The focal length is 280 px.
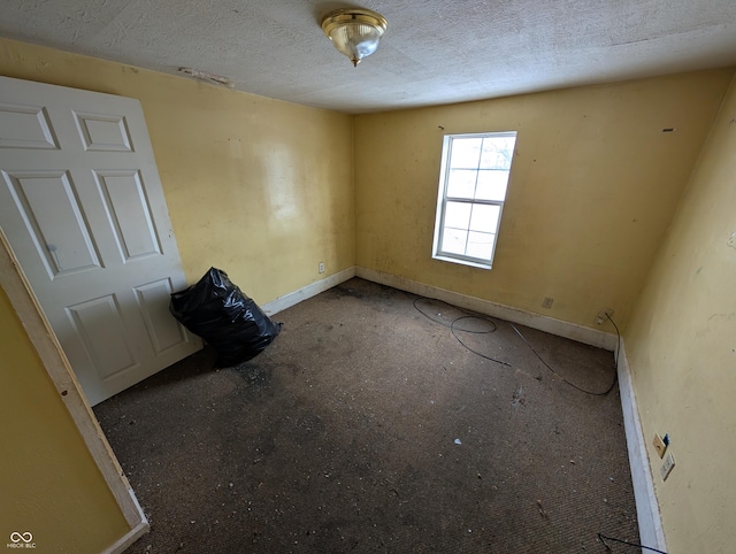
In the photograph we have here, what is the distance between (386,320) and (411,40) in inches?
87.4

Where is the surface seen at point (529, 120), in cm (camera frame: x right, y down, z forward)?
(133, -129, 227)

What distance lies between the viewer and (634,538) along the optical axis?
118 centimetres

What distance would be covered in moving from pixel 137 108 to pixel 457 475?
2812 millimetres

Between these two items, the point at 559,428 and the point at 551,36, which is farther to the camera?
the point at 559,428

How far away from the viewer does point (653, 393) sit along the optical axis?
4.81 feet

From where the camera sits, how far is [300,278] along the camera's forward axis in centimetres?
319

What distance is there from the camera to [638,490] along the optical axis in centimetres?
131

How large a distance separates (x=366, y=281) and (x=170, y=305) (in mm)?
2311

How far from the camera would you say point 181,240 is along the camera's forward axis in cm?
210

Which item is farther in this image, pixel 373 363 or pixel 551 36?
pixel 373 363

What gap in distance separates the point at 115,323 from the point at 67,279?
0.38 m

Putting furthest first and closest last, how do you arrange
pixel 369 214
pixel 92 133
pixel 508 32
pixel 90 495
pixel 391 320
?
pixel 369 214 > pixel 391 320 > pixel 92 133 > pixel 508 32 > pixel 90 495

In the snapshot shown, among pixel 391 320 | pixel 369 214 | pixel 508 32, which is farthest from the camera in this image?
pixel 369 214

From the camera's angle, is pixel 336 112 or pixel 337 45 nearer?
pixel 337 45

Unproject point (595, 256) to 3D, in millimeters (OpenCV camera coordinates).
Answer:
(1854, -164, 2250)

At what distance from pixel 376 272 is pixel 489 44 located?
2.69 m

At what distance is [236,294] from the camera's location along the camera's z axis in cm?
212

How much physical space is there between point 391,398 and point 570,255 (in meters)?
1.93

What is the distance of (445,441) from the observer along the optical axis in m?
1.60

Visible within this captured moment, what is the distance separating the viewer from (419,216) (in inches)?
123

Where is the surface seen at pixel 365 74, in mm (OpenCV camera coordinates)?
(-18, -1293, 1756)

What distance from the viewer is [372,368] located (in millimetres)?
2182
